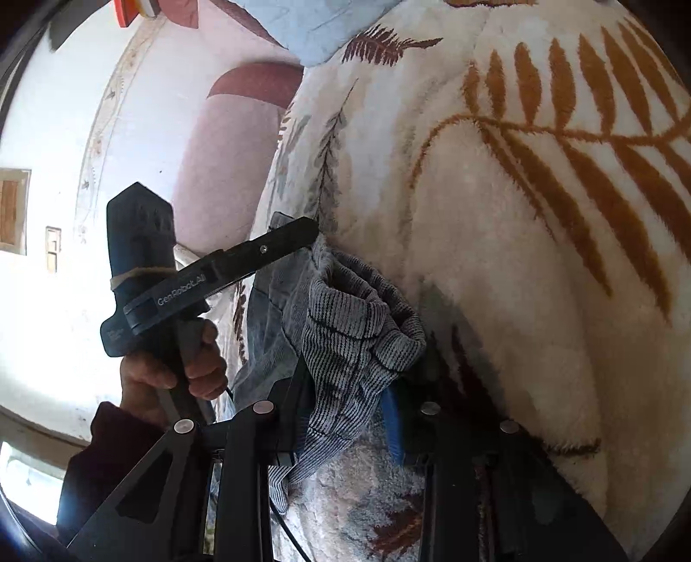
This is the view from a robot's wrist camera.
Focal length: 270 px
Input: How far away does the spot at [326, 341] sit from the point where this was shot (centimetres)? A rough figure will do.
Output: Around 10 centimetres.
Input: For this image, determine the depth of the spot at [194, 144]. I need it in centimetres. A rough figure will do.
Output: It's 45 centimetres away.
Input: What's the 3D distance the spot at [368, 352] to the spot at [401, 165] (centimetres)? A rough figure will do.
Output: Looks like 9 centimetres.
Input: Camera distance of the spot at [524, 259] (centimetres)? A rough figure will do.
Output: The spot at [524, 259] sits about 7 centimetres away.
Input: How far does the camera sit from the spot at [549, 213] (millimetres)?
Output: 65 millimetres.
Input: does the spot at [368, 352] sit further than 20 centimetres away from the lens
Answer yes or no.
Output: No.
